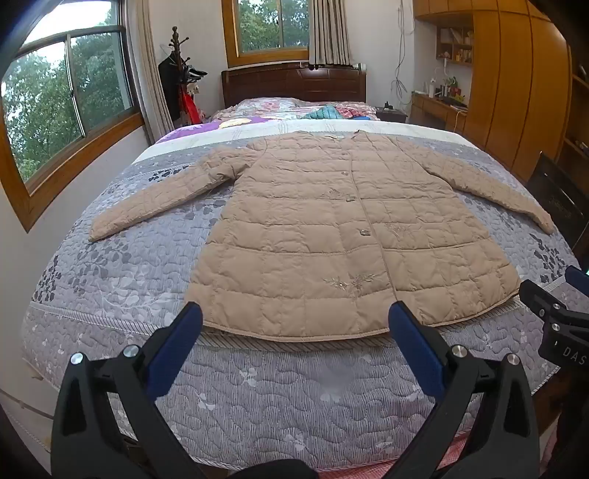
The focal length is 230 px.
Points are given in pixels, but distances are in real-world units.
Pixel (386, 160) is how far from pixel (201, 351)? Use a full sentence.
The distance separating pixel (201, 351) and pixel (386, 160) is roughly 53.8 cm.
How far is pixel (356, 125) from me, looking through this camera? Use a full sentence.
In this image, the depth of pixel (356, 125) is roughly 75.2 cm.
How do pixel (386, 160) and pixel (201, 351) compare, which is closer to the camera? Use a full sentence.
Of pixel (386, 160) and pixel (201, 351), the one in front from the camera's view is pixel (201, 351).
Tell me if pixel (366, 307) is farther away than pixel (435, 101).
No.
